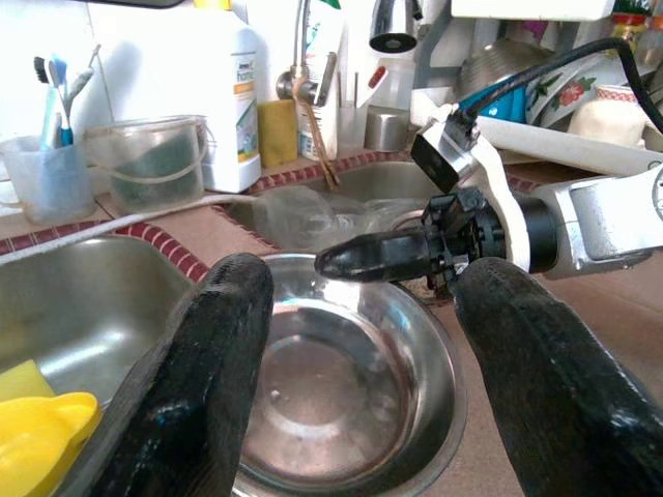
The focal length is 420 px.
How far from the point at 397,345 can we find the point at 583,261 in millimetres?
118

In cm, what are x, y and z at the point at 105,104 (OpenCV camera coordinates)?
(-26.5, -16.4, 47.6)

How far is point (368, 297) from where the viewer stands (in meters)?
0.263

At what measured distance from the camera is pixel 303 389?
0.804ft

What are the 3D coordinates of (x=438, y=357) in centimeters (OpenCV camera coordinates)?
(5.9, 6.4, 24.2)

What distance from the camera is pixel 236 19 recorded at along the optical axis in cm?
46.4

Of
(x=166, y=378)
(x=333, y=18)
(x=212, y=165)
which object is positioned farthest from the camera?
(x=333, y=18)

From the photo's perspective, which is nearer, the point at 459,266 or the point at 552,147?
the point at 459,266

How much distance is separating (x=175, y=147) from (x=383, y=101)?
0.408 m

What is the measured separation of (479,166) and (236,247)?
0.806 ft

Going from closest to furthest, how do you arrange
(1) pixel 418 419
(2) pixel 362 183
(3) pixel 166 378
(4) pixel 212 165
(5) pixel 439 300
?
(3) pixel 166 378
(1) pixel 418 419
(5) pixel 439 300
(4) pixel 212 165
(2) pixel 362 183

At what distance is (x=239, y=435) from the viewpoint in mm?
74

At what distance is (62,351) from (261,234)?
0.253 metres

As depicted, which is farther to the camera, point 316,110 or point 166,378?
point 316,110

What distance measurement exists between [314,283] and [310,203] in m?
0.331

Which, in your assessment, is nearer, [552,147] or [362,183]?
[552,147]

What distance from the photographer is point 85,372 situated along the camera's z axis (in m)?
0.447

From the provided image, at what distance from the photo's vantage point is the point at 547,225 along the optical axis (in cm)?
24.0

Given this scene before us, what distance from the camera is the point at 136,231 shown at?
43.6 cm

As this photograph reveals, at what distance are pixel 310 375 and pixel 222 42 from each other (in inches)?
14.58

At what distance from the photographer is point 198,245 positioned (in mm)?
406

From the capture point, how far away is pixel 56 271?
41.4cm

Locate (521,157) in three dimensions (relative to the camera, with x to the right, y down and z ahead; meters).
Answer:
(0.281, -0.135, 0.634)
